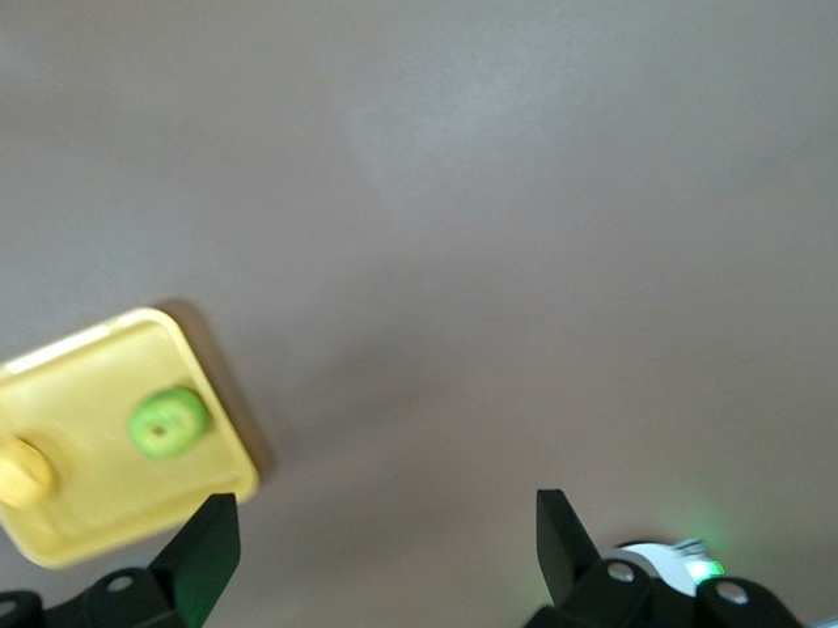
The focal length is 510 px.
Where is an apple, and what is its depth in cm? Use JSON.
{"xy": [168, 423], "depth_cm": 56.7}
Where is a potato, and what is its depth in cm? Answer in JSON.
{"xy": [22, 474], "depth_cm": 61.2}
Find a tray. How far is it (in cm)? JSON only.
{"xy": [93, 525], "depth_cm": 67.6}
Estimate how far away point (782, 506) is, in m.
0.66
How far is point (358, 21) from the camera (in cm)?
52.4
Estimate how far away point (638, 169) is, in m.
0.56
